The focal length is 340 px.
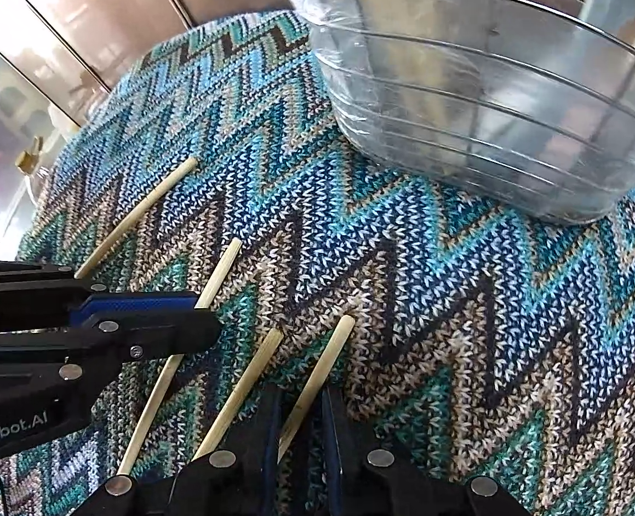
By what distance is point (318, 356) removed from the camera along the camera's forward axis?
11.9 cm

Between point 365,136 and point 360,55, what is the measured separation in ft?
0.118

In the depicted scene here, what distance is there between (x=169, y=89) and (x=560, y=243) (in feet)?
0.893

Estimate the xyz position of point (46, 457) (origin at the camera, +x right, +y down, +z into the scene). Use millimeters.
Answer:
(-163, 112, 126)

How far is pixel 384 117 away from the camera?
3.92 inches

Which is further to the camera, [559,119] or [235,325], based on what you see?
[235,325]

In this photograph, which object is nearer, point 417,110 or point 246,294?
point 417,110

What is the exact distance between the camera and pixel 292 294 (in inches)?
5.19

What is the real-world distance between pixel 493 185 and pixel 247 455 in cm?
11.4

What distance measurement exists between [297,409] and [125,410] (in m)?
0.087

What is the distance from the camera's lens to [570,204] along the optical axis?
0.286 feet

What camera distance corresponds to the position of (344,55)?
8.4cm

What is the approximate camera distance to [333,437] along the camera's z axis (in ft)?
0.264

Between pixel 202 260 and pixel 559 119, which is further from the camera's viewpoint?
pixel 202 260

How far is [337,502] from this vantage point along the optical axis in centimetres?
6.2

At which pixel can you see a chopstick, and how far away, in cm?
(166, 379), 12.7 cm

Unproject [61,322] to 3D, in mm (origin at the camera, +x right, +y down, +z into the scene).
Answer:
(-110, 23, 113)

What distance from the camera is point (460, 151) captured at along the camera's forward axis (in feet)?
0.320
